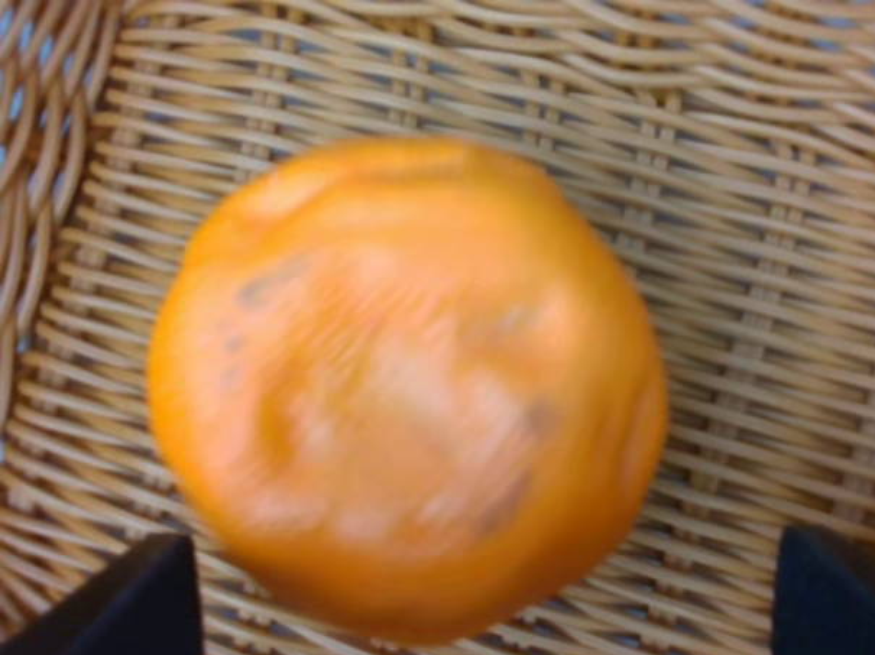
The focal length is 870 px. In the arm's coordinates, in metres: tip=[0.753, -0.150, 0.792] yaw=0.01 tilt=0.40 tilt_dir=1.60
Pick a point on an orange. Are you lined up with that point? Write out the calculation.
Orange: pixel (407, 379)
Going straight down, the gripper lands at: (495, 577)
Gap right in the image: about -0.011 m
Gap up in the image: about 0.027 m
Image right, in the arm's axes = (cos(yaw), sin(yaw)) = (cos(0.01), sin(0.01)) = (1.000, 0.010)
Image up, in the arm's axes = (-sin(yaw), cos(yaw)) = (-0.010, 1.000)
Move = gap right * image right + gap up * image up = -0.011 * (1.000, 0.010) + 0.027 * (-0.010, 1.000) = (-0.011, 0.027) m
Target = tip + move = (0.753, -0.150) + (-0.011, 0.027) = (0.742, -0.123) m
Length of the move = sqrt((-0.011)^2 + 0.027^2) = 0.029 m
Lined up (within 0.02 m)? 0.029 >= 0.02, so no
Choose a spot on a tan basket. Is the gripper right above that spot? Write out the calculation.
Tan basket: pixel (738, 138)
Going straight down, the gripper lands at: (495, 577)
Gap right in the image: about 0.047 m
Gap up in the image: about 0.071 m
Image right, in the arm's axes = (cos(yaw), sin(yaw)) = (cos(0.01), sin(0.01)) = (1.000, 0.010)
Image up, in the arm's axes = (-sin(yaw), cos(yaw)) = (-0.010, 1.000)
Move = gap right * image right + gap up * image up = 0.047 * (1.000, 0.010) + 0.071 * (-0.010, 1.000) = (0.046, 0.071) m
Target = tip + move = (0.753, -0.150) + (0.046, 0.071) = (0.799, -0.079) m
Length of the move = sqrt(0.046^2 + 0.071^2) = 0.085 m
Lined up (within 0.02 m)? 0.085 >= 0.02, so no
